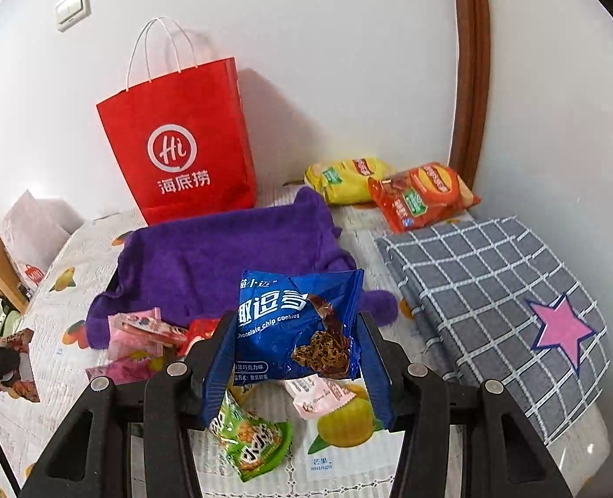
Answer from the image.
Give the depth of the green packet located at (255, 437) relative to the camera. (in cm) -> Depth: 16.5 cm.
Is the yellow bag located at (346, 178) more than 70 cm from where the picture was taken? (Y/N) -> N
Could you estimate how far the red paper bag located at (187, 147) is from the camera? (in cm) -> Estimated at 37.1 cm.
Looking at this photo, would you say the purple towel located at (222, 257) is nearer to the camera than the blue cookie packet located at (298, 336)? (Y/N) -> N
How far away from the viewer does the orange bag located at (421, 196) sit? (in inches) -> 15.5 in, roughly.
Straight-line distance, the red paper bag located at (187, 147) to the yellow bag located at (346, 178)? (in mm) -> About 270 mm, straight-line.
